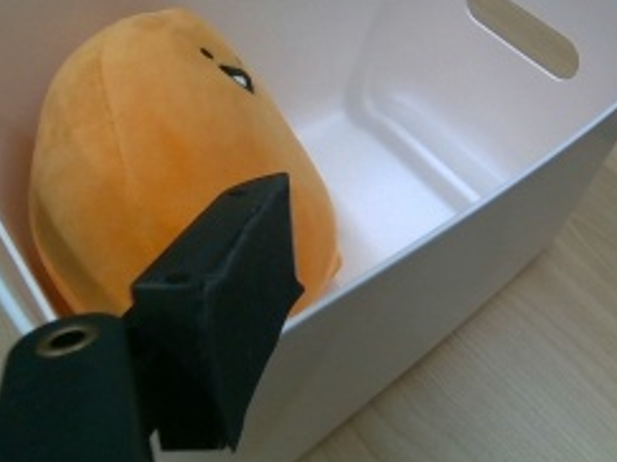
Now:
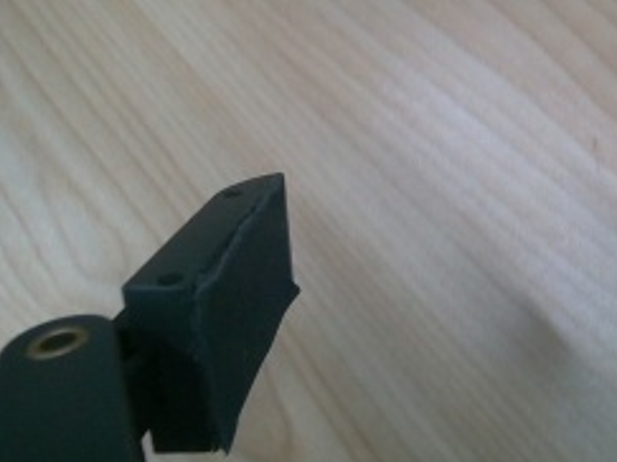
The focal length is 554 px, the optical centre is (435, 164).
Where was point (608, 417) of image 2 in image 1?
out of view
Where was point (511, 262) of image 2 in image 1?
out of view
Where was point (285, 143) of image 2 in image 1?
out of view
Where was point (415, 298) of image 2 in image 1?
out of view
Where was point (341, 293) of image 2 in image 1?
out of view
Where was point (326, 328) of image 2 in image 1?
out of view
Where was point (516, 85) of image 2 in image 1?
out of view
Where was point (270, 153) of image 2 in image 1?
out of view
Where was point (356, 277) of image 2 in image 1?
out of view
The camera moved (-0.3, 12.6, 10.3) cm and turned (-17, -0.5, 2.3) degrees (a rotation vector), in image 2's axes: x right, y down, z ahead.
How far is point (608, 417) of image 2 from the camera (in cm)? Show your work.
Same point in image 1: out of view, so can't triangulate
Depth by eye ≈ 12.2 cm
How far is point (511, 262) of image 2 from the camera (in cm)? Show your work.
Same point in image 1: out of view, so can't triangulate
Depth by eye ≈ 13.3 cm
